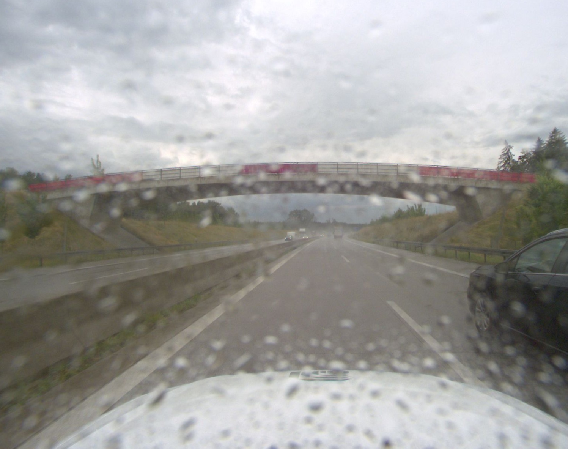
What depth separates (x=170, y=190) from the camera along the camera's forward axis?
4037cm

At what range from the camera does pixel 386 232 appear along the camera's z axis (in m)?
43.9

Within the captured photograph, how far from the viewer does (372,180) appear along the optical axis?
117ft

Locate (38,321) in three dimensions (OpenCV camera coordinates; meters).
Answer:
(-2.85, 1.12, 4.56)

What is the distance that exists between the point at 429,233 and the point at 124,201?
34.5 meters

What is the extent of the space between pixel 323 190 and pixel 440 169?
11.9 m

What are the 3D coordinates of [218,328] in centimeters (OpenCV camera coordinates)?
(-105, 169, 616)

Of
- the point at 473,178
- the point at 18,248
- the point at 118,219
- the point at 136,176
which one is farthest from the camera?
the point at 118,219

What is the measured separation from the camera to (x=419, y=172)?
117 ft

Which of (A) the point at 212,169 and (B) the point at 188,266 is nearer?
(B) the point at 188,266

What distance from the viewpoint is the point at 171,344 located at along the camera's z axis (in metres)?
5.29

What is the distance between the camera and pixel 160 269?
8042 mm

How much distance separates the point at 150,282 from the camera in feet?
24.2

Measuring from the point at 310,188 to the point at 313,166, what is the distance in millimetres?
2767

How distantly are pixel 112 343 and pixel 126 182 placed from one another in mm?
36443

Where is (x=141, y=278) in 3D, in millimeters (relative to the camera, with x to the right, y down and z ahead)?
(-2564, 973, 6947)

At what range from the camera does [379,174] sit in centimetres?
3588

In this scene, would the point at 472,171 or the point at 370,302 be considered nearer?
the point at 370,302

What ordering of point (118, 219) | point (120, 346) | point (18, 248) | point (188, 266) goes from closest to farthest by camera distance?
point (120, 346), point (188, 266), point (18, 248), point (118, 219)

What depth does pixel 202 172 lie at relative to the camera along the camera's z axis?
38.0 meters

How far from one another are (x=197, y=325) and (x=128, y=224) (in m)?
44.7

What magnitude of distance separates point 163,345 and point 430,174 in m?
34.8

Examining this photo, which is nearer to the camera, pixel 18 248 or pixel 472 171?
pixel 18 248
